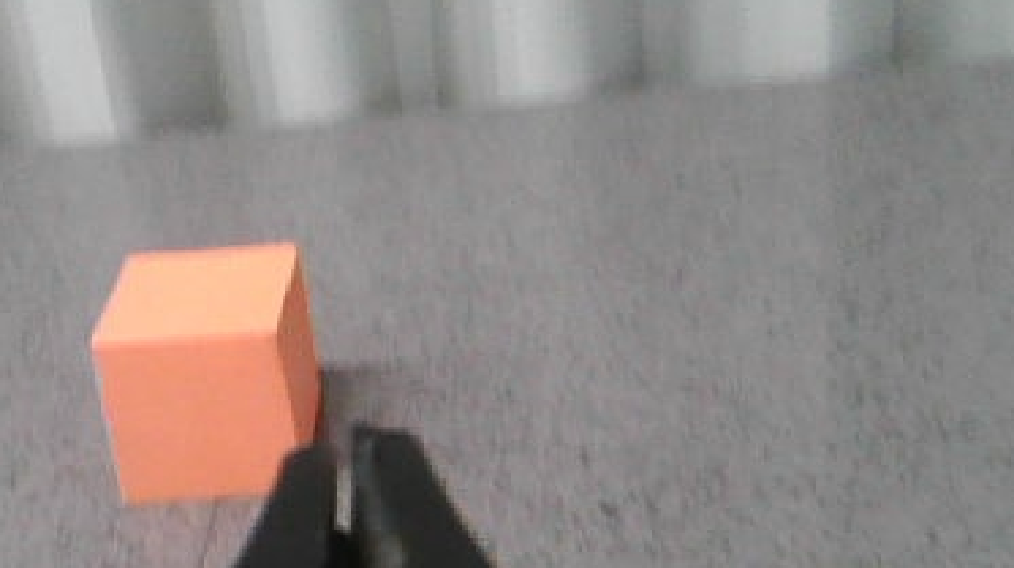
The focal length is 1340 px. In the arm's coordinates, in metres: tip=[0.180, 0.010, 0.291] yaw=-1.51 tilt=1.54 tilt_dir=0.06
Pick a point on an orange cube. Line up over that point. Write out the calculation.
Orange cube: pixel (205, 373)
Going straight down, the gripper lands: below the picture
Offset right in the picture ≈ -0.061 m
Offset up in the picture ≈ 0.268 m
Picture right, in the arm's axes = (cos(yaw), sin(yaw)) = (cos(-1.51), sin(-1.51)) = (0.061, -0.998)
Picture up, in the arm's axes = (-sin(yaw), cos(yaw)) = (0.998, 0.061)
Move = offset right · picture right + offset up · picture up = -0.061 · (0.061, -0.998) + 0.268 · (0.998, 0.061) = (0.264, 0.077) m
Target = tip + move = (0.180, 0.010) + (0.264, 0.077) = (0.444, 0.087) m
Distance to move = √(0.264² + 0.077²) = 0.275 m
Lined up before the move (within 0.02 m)? 0.275 ≥ 0.02, so no
